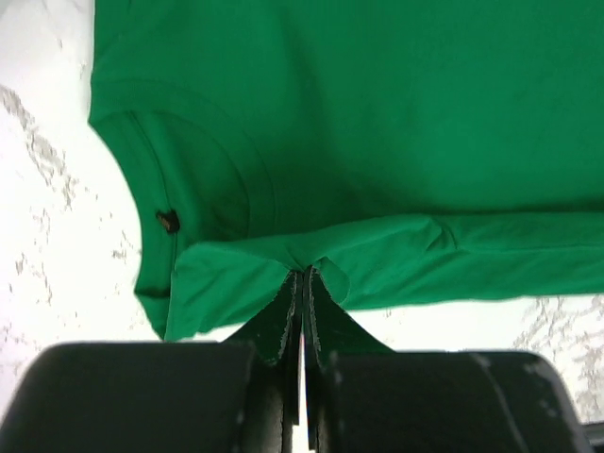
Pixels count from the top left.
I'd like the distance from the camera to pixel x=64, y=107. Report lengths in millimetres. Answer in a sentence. The distance between the lens and pixel x=64, y=107 is 228 mm.
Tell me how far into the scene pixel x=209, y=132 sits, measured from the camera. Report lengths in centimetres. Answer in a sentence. In camera coordinates, pixel x=209, y=132 has a depth of 24.1 cm.
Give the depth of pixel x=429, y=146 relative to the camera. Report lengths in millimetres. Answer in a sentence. Pixel x=429, y=146 sits 262 mm from the camera.
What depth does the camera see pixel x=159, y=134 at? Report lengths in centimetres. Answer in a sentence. Along the camera's viewing axis, pixel x=159, y=134 is 23.8 cm out.
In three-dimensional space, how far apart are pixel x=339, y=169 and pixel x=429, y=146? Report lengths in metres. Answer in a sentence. The distance from pixel x=339, y=169 to pixel x=429, y=146 is 0.067 m.
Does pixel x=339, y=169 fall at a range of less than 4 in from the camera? no
